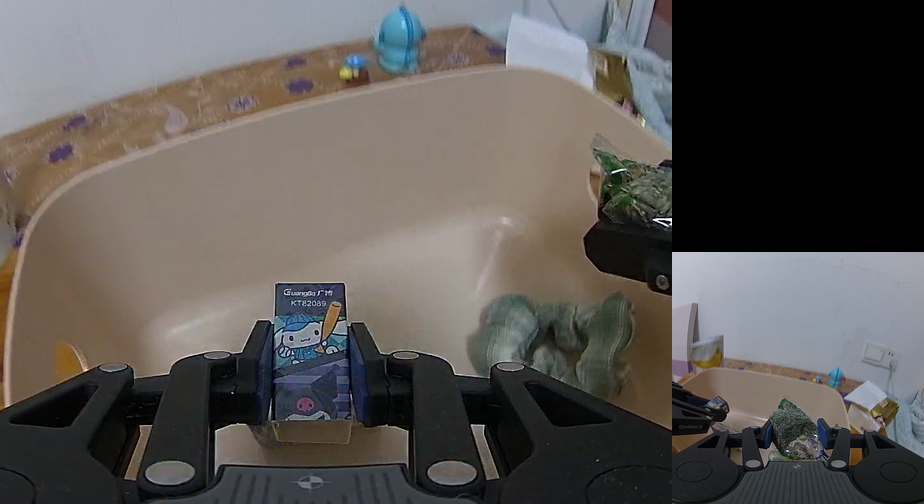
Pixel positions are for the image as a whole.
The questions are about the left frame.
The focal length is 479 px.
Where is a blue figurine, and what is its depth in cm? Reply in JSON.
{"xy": [400, 41], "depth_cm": 46.2}
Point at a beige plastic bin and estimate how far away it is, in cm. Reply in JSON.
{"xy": [210, 184], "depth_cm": 23.1}
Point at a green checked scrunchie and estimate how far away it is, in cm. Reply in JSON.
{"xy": [551, 339], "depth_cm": 23.5}
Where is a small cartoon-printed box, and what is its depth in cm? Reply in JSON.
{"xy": [311, 358], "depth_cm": 13.0}
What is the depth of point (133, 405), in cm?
9.0
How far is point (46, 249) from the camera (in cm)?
18.5
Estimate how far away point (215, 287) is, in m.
0.28
